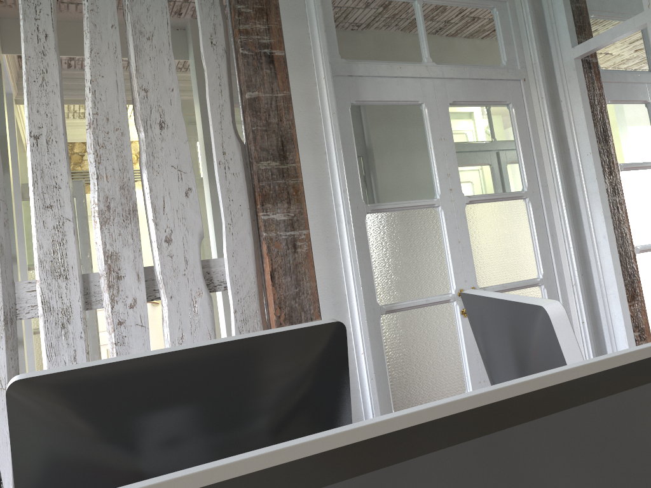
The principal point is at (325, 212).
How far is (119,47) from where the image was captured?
1973 mm

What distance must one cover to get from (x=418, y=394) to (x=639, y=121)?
2.01 metres

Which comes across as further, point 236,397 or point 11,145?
point 11,145

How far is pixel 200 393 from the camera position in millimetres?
797

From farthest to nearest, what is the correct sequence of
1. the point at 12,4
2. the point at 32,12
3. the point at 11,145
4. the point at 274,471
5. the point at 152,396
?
the point at 11,145 → the point at 12,4 → the point at 32,12 → the point at 152,396 → the point at 274,471

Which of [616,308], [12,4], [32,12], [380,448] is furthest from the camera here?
[12,4]

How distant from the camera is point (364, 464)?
0.89ft

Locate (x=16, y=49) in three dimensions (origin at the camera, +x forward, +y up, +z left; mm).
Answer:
(3268, 949, 1796)

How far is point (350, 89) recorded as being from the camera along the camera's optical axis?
2.34m

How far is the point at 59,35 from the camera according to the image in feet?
11.1

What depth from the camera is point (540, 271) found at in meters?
2.63

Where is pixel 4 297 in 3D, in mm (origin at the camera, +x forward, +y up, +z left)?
(1719, -258, 979)

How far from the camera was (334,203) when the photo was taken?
7.12 feet

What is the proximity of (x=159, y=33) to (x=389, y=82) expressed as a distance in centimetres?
96

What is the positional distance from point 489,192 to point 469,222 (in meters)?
0.19

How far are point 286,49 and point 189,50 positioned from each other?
1.68 metres

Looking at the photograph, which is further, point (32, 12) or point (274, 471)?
point (32, 12)

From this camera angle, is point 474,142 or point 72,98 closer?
point 474,142

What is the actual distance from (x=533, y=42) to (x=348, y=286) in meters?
1.56

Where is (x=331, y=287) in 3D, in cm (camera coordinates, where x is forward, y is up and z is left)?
(212, -28, -2)

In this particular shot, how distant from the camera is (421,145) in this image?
246 cm

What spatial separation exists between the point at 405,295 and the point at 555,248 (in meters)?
0.85

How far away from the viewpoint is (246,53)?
2121 millimetres
